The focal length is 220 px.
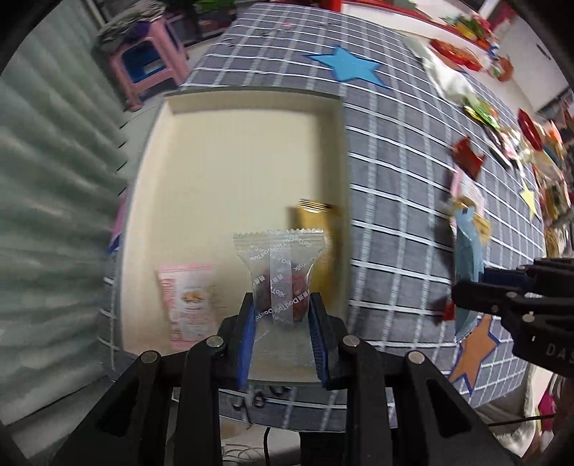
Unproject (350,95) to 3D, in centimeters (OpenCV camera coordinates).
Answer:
(8.8, -19.7, 23.4)

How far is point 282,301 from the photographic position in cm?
10.3

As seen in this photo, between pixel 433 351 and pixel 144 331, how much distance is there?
1.067ft

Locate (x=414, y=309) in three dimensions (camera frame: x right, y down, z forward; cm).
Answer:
(14.1, 7.1, 20.0)

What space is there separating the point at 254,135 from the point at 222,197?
0.259 feet

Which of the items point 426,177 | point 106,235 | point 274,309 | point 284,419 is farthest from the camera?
point 106,235

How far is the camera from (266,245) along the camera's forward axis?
10.8 cm

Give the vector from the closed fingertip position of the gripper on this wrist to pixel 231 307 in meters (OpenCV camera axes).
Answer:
(-0.048, 0.024, 0.061)

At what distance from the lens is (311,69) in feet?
0.790

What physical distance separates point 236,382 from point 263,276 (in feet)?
0.176

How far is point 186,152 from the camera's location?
0.698ft

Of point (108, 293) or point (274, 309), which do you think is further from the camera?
point (108, 293)

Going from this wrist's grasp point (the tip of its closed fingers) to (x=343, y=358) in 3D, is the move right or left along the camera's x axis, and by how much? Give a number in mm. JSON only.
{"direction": "right", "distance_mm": 22}

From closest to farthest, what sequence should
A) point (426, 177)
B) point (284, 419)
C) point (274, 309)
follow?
point (274, 309)
point (284, 419)
point (426, 177)

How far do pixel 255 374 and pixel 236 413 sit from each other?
0.193 feet

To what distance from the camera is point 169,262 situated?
7.67 inches

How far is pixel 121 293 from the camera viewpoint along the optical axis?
0.166 metres

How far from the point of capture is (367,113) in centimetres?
23.2

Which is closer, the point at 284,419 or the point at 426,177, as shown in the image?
the point at 284,419

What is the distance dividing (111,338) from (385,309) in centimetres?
30.7

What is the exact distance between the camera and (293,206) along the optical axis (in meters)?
0.208

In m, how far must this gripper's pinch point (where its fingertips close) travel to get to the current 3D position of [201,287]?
0.099

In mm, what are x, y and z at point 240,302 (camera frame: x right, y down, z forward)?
(-39, 54, 193)

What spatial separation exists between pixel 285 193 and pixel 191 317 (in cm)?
15.1

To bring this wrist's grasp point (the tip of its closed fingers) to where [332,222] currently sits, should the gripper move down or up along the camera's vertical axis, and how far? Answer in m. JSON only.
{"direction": "up", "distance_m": 0.054}

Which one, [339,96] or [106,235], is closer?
[339,96]

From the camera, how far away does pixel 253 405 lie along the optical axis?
0.177m
